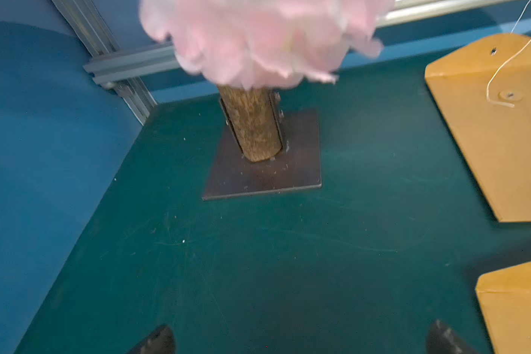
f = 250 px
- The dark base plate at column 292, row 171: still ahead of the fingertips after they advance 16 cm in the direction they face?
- Yes
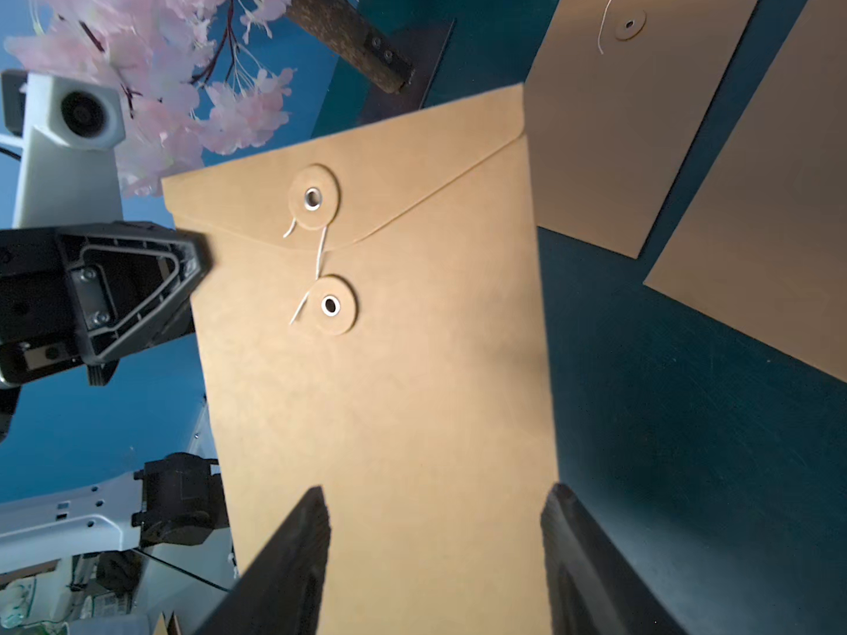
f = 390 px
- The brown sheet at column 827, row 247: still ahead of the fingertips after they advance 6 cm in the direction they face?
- Yes
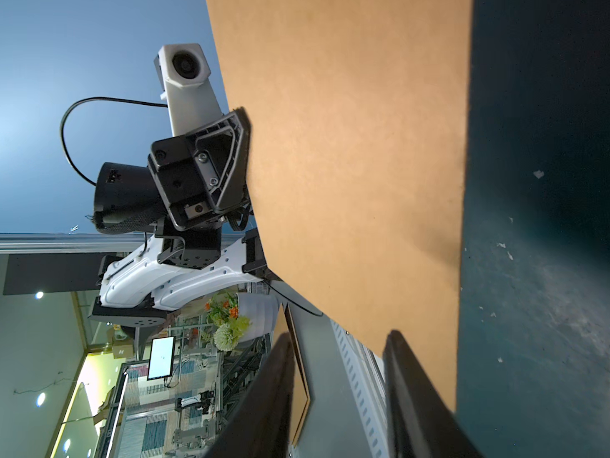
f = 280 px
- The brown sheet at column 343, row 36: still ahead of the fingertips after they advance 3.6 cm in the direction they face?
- Yes
